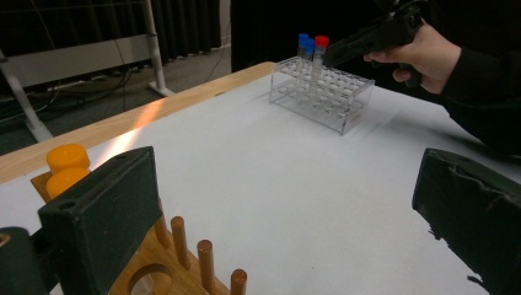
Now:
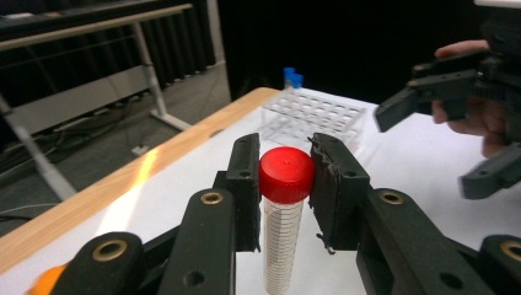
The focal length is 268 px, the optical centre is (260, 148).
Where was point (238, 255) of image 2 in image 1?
[237, 194]
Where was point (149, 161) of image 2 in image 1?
[152, 110]
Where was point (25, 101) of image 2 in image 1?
[20, 53]
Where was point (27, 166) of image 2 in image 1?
[15, 120]
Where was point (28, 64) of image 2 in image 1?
[28, 15]
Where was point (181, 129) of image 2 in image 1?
hidden
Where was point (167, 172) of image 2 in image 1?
[170, 119]
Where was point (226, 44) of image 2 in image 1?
[235, 24]
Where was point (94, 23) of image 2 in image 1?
out of view
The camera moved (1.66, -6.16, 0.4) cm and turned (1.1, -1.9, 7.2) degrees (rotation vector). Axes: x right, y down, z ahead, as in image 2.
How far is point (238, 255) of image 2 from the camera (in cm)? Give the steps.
In image 1: (237, 194)
Lens distortion: small
Without the rotation = (237, 194) rotated by (-1.1, 1.9, -7.2) degrees = (252, 201)
Shift in y = 201 - 255 = -54 px
Pixels from centre = 201 - 148 = 53 px
Depth = (focal length · move down - pixels from centre · move ahead) / shift = (268 · (-6.16) - 53 · 0.4) / (-54) = (-1650.88 - 21.2) / (-54) = -1672.08 / (-54) = 31.0 cm
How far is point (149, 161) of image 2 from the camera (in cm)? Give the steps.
In image 1: (152, 110)
Lens distortion: small
Without the rotation = (152, 110) rotated by (-1.1, 1.9, -7.2) degrees = (159, 129)
Shift in y = 129 - 161 = -32 px
Pixels from centre = 129 - 148 = -19 px
Depth = (focal length · move down - pixels from centre · move ahead) / shift = (268 · (-6.16) - (-19) · 0.4) / (-32) = (-1650.88 - (-7.6)) / (-32) = -1643.28 / (-32) = 51.4 cm
